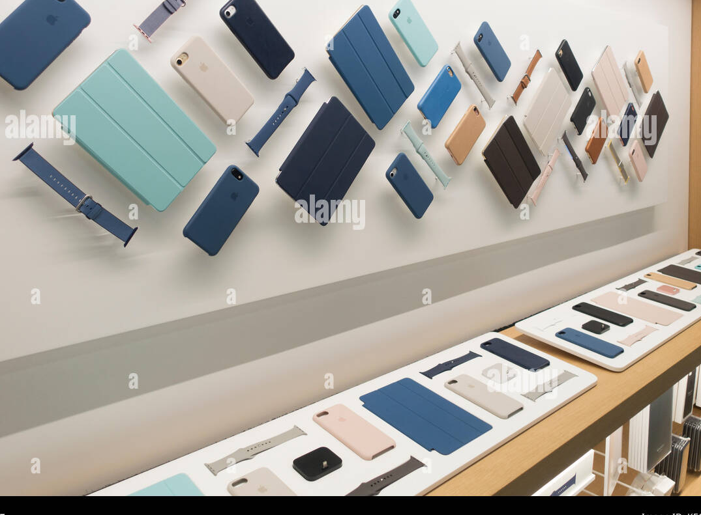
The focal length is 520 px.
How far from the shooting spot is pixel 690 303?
1692 mm

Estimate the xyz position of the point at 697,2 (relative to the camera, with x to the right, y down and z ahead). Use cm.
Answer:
(150, -111, 228)

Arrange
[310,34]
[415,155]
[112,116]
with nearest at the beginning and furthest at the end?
[112,116], [310,34], [415,155]

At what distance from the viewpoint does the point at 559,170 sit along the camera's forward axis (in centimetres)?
167

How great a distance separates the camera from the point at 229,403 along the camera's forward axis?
1.08 meters

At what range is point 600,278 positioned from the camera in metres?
2.02

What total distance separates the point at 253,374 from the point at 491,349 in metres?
0.66

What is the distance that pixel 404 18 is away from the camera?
116 centimetres

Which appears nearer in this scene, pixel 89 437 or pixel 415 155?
pixel 89 437

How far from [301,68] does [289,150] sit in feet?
0.56

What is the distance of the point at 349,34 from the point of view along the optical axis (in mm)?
1072

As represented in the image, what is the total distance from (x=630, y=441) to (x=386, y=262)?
3.24 feet

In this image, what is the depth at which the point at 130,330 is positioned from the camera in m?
0.91

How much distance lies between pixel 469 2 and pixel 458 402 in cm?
98

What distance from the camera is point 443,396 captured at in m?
1.18

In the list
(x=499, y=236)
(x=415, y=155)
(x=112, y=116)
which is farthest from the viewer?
(x=499, y=236)

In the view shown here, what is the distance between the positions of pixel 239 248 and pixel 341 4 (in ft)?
1.83

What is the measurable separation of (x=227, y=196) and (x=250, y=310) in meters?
0.26

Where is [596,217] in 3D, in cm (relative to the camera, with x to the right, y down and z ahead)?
(85, -14, 183)

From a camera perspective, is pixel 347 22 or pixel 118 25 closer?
pixel 118 25

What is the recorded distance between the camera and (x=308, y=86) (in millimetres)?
1057

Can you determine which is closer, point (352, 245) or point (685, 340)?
point (352, 245)

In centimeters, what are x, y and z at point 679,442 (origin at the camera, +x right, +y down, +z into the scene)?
(110, 62, 180)
